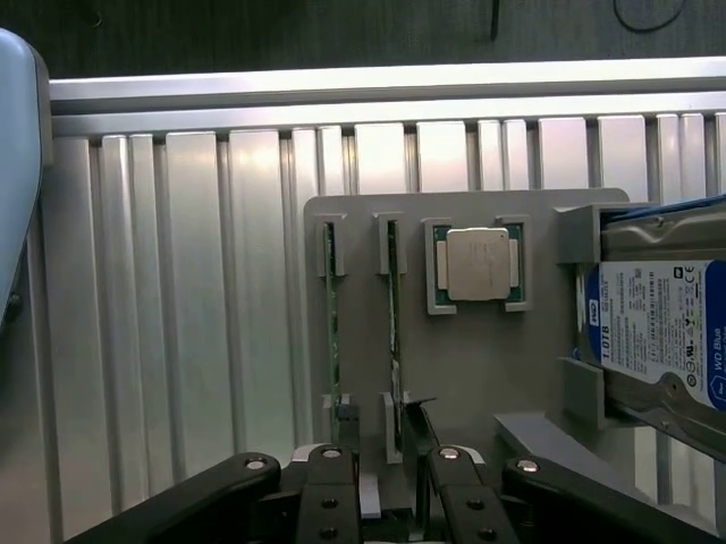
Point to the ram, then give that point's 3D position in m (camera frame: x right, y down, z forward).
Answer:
[394, 307], at (0.019, 0.018, 0.263)

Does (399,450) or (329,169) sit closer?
(399,450)

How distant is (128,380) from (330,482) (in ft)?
0.770

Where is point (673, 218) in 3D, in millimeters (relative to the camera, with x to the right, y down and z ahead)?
(137, -26, 195)

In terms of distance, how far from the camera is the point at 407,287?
0.914 ft

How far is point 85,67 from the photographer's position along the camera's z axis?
1075 millimetres

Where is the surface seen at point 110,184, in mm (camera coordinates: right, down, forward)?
(-158, -59, 279)

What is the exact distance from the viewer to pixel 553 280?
0.283m

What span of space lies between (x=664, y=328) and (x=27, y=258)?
356 mm

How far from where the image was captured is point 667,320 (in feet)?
0.651

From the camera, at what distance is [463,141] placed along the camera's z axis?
0.942ft

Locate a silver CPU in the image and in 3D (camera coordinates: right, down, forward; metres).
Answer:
[479, 264], at (0.070, -0.008, 0.266)

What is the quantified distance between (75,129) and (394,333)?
23.6 cm

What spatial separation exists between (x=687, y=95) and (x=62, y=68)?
1.283m

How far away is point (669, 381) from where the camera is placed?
0.199 meters

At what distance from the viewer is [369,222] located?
0.279 meters

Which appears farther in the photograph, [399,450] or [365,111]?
[365,111]

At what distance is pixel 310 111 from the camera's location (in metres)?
0.283

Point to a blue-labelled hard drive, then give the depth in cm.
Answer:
(664,329), 20.1 cm
